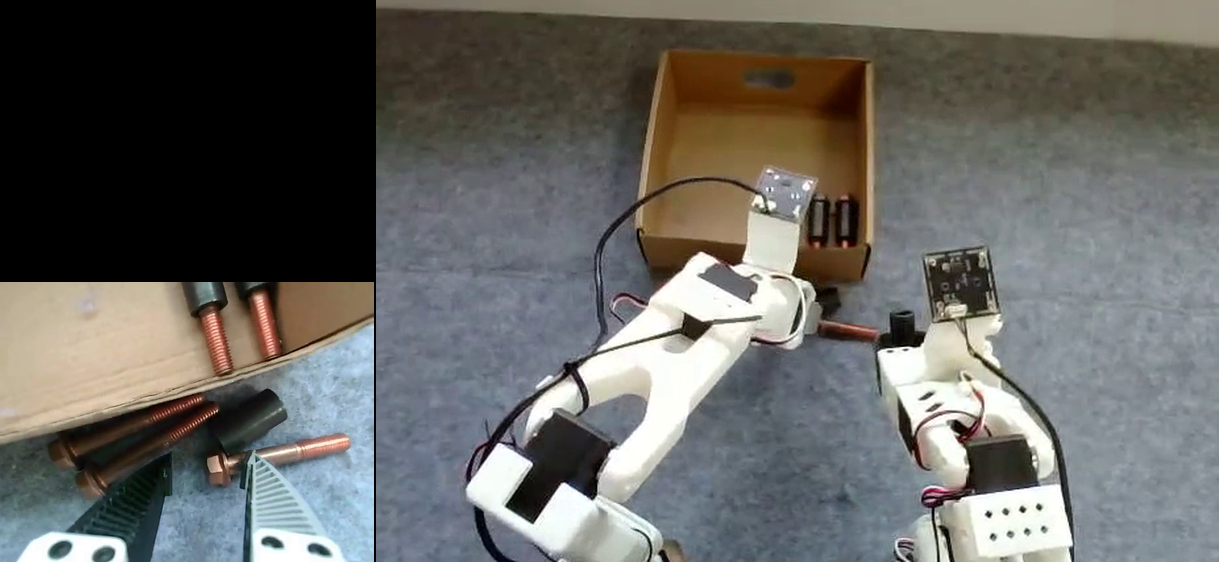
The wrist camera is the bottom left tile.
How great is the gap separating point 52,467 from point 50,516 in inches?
0.96

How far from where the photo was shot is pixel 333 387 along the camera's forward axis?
0.420 ft

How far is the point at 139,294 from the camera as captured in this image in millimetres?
121

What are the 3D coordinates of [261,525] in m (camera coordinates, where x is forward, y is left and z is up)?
(0.084, -0.024, -0.033)

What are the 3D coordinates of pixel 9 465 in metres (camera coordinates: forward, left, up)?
(0.126, 0.085, -0.021)

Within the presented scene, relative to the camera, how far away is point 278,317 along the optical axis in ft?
0.362

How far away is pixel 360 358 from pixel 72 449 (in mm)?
141

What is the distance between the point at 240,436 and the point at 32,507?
10.5 cm

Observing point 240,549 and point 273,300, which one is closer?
point 273,300

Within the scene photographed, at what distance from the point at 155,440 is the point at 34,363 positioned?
0.218 ft

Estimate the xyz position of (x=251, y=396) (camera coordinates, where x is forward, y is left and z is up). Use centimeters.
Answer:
(12.7, -3.2, 1.2)

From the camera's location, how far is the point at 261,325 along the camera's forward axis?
0.113 m

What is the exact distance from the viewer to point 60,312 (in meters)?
0.121

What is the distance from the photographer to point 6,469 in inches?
4.98

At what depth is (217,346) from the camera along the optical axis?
0.114 metres

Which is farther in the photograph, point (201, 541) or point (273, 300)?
point (201, 541)

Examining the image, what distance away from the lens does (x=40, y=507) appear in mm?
128

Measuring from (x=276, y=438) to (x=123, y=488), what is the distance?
7.6 cm

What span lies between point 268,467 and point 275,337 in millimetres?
55

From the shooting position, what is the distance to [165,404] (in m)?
0.120
